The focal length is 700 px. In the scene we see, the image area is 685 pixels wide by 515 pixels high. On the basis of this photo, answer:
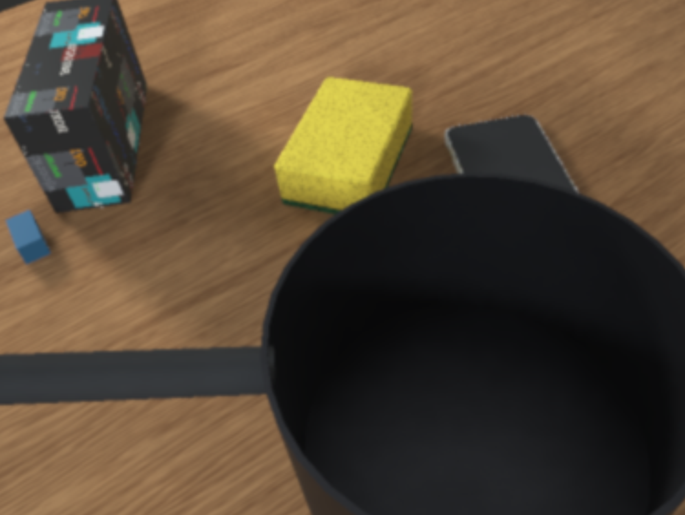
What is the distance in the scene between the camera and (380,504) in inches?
14.97

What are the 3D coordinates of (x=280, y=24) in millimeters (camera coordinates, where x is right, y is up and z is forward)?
(-64, 240, 708)

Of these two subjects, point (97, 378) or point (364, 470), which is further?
point (364, 470)

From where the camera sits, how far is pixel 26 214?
1.736 ft

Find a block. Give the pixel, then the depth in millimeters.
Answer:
(28, 236), 514 millimeters

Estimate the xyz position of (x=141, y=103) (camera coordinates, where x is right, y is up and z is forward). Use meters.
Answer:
(-0.182, 0.140, 0.625)

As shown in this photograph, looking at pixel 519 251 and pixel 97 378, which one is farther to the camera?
pixel 519 251

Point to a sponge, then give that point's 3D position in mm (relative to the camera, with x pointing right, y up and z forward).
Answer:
(346, 145), at (3, 83, 515)

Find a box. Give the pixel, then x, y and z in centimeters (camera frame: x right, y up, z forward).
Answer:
(81,105), at (-18.2, 10.6, 48.1)

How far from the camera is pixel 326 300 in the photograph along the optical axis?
396 millimetres

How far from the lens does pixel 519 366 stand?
427mm

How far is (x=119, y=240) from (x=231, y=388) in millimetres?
257

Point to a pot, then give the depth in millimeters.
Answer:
(442,395), 418 millimeters

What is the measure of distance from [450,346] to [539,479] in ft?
0.307

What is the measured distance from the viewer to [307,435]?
409mm

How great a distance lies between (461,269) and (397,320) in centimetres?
5.5

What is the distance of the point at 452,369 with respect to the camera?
42.9 centimetres

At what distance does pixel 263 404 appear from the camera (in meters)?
0.429

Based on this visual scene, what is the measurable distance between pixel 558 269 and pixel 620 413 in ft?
0.287

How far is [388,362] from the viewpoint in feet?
1.430
